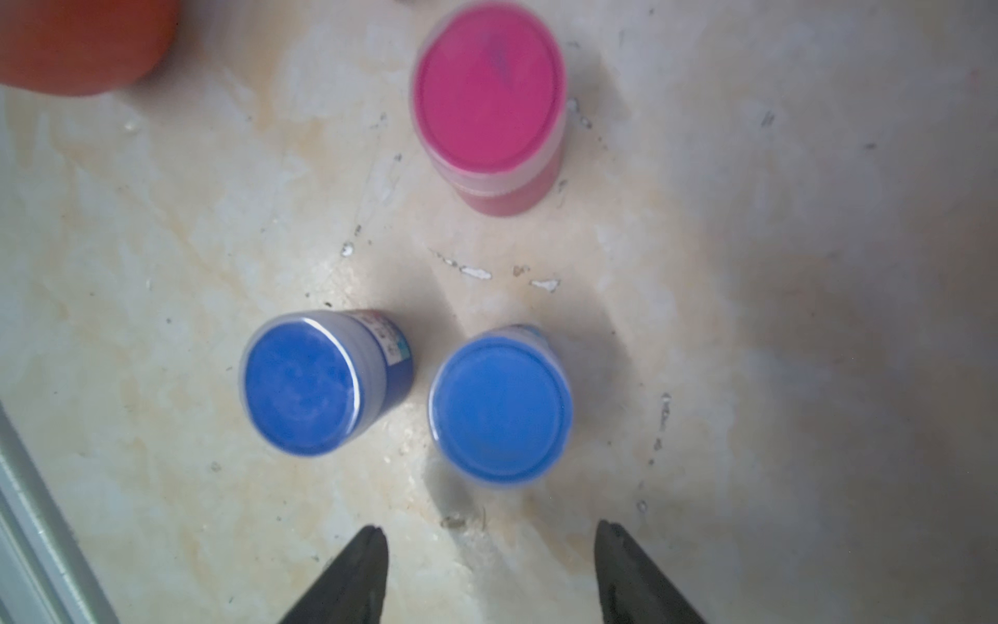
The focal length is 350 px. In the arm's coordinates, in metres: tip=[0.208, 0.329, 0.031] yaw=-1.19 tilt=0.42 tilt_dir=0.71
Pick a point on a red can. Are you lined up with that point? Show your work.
Red can: pixel (486, 96)
Where the gripper would land: (502, 495)
Error right in the picture ≈ 0.001 m
Error up in the picture ≈ 0.096 m
Picture right, in the arm's axes = (cos(yaw), sin(yaw)) = (cos(-1.19), sin(-1.19)) = (0.372, -0.928)
Picture up, in the arm's axes = (-sin(yaw), cos(yaw)) = (0.928, 0.372)
Move = error right × picture right + error up × picture up = 0.001 × (0.372, -0.928) + 0.096 × (0.928, 0.372) = (0.089, 0.035) m
New position = tip + move = (0.208, 0.329) + (0.089, 0.035) = (0.297, 0.364) m
Length of the move = √(0.089² + 0.035²) = 0.096 m
Lined up (within 0.02 m)? 0.096 ≥ 0.02, so no
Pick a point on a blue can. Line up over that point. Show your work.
Blue can: pixel (500, 395)
Where the gripper would land: (502, 495)
Error right in the picture ≈ 0.004 m
Error up in the picture ≈ 0.038 m
Picture right, in the arm's axes = (cos(yaw), sin(yaw)) = (cos(-1.19), sin(-1.19)) = (0.372, -0.928)
Picture up, in the arm's axes = (-sin(yaw), cos(yaw)) = (0.928, 0.372)
Move = error right × picture right + error up × picture up = 0.004 × (0.372, -0.928) + 0.038 × (0.928, 0.372) = (0.037, 0.010) m
New position = tip + move = (0.208, 0.329) + (0.037, 0.010) = (0.245, 0.339) m
Length of the move = √(0.037² + 0.010²) = 0.038 m
Lined up to begin with (within 0.02 m)? 0.038 ≥ 0.02, so no
